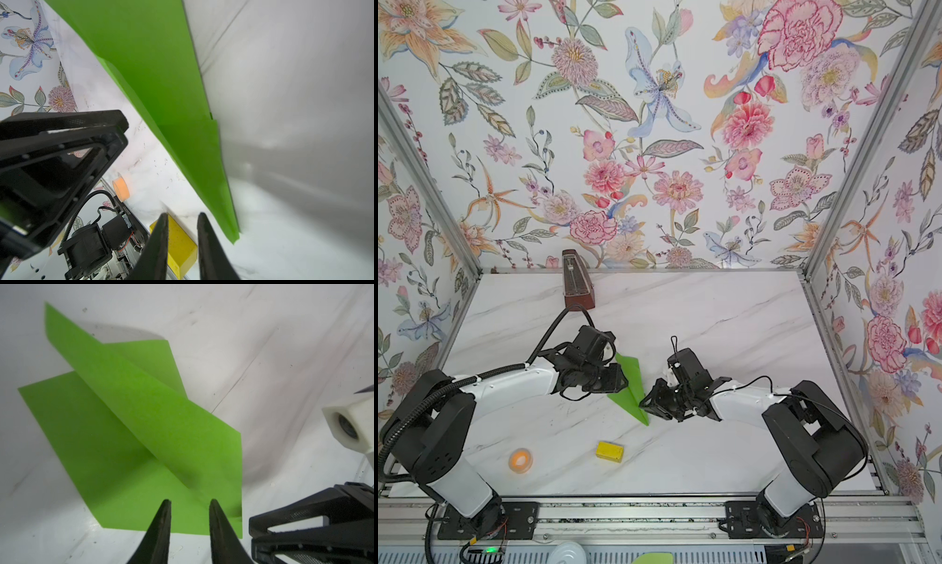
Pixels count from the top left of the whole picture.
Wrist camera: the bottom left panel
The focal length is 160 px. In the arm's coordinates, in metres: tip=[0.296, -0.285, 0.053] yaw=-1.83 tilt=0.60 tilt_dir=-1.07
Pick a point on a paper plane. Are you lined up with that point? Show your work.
Paper plane: at (123, 429)
Where the gripper would land if lowered vertically: (165, 481)
Error right in the picture ≈ -0.031 m
Error up in the picture ≈ 0.043 m
Picture right, in the arm's axes = (cos(yaw), sin(yaw)) = (cos(-1.83), sin(-1.83)) = (-0.256, -0.967)
Picture up, in the arm's axes = (-sin(yaw), cos(yaw)) = (0.967, -0.256)
Move = error right × picture right + error up × picture up = -0.031 × (-0.256, -0.967) + 0.043 × (0.967, -0.256) = (0.050, 0.019) m
New position = tip + move = (0.296, -0.285) + (0.050, 0.019) = (0.346, -0.266) m
Length of the move = √(0.050² + 0.019²) = 0.053 m
Lined up (within 0.02 m)? 0.053 ≥ 0.02, so no
